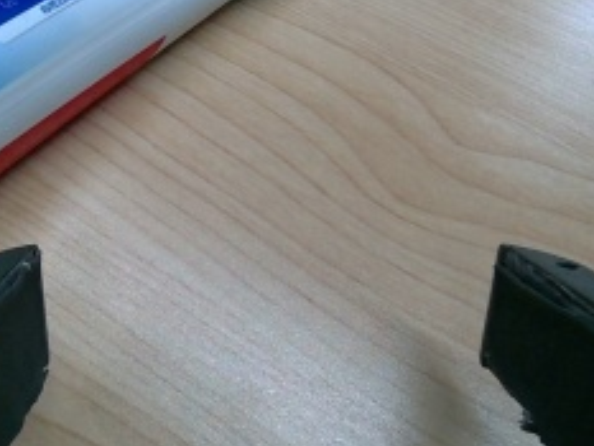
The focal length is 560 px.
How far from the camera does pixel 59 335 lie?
0.367 ft

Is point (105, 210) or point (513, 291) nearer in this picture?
point (513, 291)

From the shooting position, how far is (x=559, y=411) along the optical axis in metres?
0.078

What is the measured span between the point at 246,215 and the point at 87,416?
2.25 inches

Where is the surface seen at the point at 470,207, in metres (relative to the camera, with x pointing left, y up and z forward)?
(-0.041, 0.004, 0.141)

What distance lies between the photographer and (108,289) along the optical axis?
0.119 metres

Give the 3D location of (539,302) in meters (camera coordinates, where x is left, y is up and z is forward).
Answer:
(-0.032, -0.011, 0.080)

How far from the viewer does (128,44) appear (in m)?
0.135

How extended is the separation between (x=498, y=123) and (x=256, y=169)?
0.067 metres

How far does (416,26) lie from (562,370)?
12.4 centimetres

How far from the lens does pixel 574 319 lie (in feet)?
0.242

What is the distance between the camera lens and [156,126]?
0.471ft

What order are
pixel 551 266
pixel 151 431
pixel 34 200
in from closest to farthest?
pixel 551 266
pixel 151 431
pixel 34 200

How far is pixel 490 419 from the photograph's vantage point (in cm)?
11.5

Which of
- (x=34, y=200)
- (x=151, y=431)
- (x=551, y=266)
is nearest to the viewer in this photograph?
(x=551, y=266)

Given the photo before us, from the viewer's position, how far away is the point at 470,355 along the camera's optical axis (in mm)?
121

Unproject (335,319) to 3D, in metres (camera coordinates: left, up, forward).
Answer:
(-0.008, -0.021, 0.122)

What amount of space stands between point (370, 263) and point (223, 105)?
5.8cm

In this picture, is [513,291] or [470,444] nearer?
[513,291]

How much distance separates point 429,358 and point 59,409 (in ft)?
0.252

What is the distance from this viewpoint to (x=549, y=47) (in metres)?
0.174

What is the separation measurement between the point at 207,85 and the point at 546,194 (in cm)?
9.1

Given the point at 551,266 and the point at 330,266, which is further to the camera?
the point at 330,266
